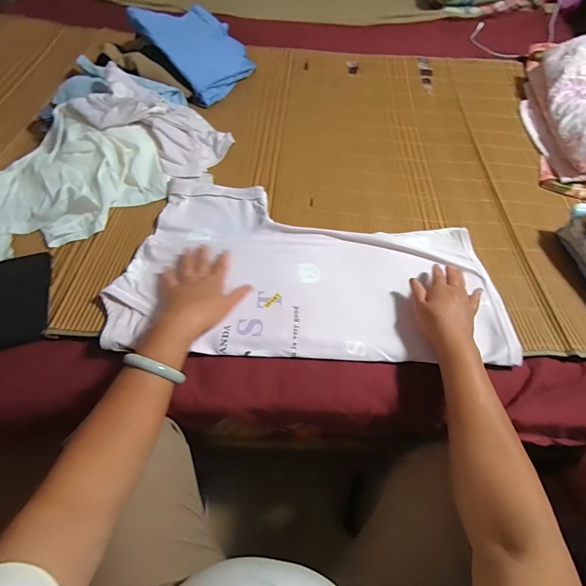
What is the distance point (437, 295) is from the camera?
0.473 metres

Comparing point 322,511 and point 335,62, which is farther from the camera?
point 335,62

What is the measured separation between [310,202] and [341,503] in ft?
2.249

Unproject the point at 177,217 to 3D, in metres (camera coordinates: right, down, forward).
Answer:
(-0.214, -0.142, 0.603)

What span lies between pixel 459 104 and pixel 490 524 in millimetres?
978

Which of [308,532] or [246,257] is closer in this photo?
[246,257]

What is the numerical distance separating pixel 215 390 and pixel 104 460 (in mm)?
147

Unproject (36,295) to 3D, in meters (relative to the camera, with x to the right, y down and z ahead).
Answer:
(-0.397, 0.004, 0.515)

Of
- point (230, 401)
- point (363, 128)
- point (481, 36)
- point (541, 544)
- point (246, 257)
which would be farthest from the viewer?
point (481, 36)

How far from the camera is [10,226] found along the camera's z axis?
1.884ft

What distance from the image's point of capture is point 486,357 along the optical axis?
0.466 m

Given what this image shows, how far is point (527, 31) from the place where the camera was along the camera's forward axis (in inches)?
43.10

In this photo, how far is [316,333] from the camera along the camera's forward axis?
481 millimetres

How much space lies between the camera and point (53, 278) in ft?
1.732

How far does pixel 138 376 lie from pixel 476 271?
562mm

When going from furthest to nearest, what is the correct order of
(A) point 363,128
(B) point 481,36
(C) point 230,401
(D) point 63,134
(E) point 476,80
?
1. (B) point 481,36
2. (E) point 476,80
3. (A) point 363,128
4. (D) point 63,134
5. (C) point 230,401

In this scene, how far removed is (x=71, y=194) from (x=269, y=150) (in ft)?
1.320

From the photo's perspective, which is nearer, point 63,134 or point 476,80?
point 63,134

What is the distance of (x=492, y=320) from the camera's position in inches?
19.35

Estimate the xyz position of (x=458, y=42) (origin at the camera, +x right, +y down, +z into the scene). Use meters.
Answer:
(0.576, -0.867, 1.053)

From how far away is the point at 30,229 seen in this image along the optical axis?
58.7 cm

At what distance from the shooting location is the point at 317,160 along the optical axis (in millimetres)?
728

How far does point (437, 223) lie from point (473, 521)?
20.11 inches
